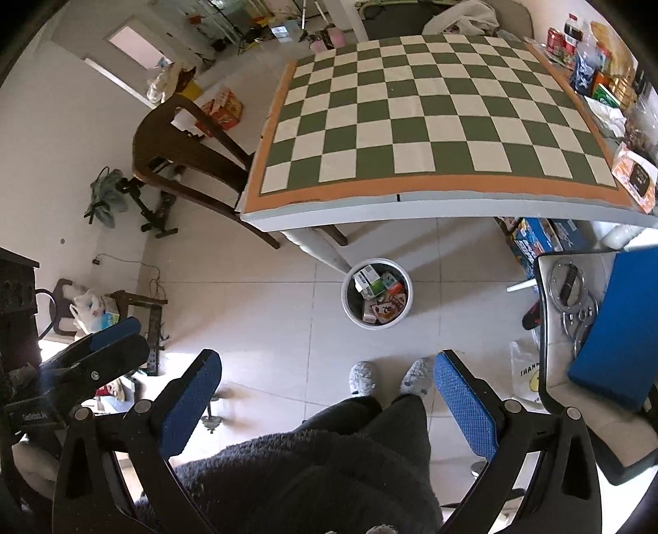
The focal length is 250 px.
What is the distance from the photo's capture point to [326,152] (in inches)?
19.03

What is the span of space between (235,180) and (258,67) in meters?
2.398

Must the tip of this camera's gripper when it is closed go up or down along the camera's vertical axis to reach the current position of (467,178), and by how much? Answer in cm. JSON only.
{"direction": "up", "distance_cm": 20.9}

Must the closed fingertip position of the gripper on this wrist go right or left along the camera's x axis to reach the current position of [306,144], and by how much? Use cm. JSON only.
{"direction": "left", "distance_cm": 4.5}

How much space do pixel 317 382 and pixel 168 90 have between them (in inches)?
150.45

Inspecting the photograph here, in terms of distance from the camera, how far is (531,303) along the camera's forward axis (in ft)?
2.723

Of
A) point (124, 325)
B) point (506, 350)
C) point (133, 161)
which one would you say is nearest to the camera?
point (124, 325)

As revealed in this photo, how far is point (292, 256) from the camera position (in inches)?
51.75

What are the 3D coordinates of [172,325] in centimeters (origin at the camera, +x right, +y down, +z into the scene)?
(-113.7, 34.7, 159.3)

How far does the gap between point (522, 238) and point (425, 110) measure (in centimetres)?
68.3

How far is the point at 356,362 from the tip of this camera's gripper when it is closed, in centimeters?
101.0

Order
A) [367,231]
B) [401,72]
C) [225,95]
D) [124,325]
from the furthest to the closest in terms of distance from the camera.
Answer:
[225,95]
[367,231]
[401,72]
[124,325]

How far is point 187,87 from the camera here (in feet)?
7.751

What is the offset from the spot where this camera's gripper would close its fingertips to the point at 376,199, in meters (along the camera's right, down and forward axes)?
(0.086, -0.176, 0.292)

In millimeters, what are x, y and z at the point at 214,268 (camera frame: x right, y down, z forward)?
(-723, -65, 1523)

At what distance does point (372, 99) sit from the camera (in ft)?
1.565

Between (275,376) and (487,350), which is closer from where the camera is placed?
(487,350)

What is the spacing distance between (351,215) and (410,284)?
41.7 centimetres

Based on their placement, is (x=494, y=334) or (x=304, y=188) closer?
(x=304, y=188)

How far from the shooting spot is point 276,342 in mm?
1241

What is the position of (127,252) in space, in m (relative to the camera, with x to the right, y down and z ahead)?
(-1.738, -0.228, 1.698)

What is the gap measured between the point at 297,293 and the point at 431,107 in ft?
3.342

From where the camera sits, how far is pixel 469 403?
0.266 ft

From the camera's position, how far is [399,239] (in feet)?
3.675

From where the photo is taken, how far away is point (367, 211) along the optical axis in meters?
0.455

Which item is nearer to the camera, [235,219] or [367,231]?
[235,219]

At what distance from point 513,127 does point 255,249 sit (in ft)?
4.426
